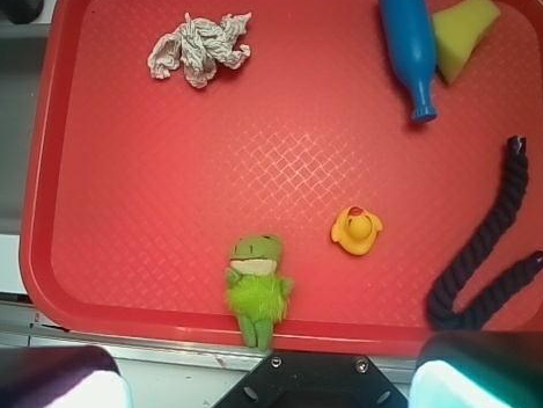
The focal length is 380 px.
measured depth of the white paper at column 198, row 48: 11.1 inches
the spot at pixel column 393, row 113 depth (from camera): 11.9 inches
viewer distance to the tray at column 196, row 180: 11.5 inches
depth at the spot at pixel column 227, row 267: 11.1 inches
